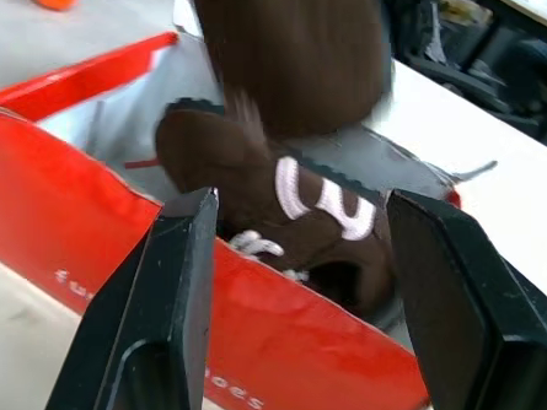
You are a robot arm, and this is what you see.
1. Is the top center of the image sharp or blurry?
Blurry, likely from motion
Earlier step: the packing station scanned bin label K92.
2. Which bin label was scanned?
The scanned bin label was K92.
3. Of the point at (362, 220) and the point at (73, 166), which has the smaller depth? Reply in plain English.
the point at (73, 166)
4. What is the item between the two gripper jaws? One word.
Shoe
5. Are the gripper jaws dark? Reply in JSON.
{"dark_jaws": "yes"}
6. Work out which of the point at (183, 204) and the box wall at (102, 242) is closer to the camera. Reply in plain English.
That would be the point at (183, 204).
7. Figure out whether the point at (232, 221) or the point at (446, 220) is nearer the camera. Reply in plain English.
The nearer one is the point at (446, 220).
